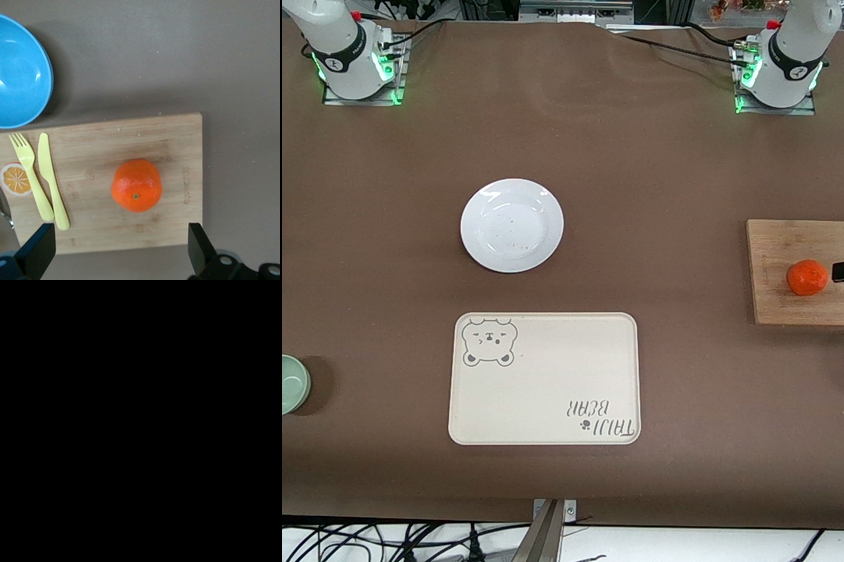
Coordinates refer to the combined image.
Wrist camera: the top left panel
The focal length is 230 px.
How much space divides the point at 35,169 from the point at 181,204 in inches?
9.54

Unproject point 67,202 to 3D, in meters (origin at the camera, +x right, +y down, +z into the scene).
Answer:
(-0.119, 0.104, 0.370)

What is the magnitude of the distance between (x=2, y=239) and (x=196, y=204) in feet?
1.18

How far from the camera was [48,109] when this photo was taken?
33.4 cm

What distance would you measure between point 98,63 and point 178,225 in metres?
0.29

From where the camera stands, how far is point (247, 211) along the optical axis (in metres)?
0.40

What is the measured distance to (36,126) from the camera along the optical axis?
340 mm

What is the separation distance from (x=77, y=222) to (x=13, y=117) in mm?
201

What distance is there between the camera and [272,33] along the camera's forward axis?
0.31 metres

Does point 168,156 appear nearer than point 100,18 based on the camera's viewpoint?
No

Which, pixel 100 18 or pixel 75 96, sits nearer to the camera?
pixel 100 18

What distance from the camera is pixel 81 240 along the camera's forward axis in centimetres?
39.6

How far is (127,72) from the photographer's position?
1.050 feet

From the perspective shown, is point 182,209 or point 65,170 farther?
point 182,209

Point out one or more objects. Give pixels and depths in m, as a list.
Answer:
- yellow knife (53, 181): 0.353 m

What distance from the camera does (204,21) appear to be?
0.991 ft

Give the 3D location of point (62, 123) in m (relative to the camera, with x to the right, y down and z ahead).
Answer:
(-0.117, -0.024, 0.341)

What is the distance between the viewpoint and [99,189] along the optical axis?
14.33 inches
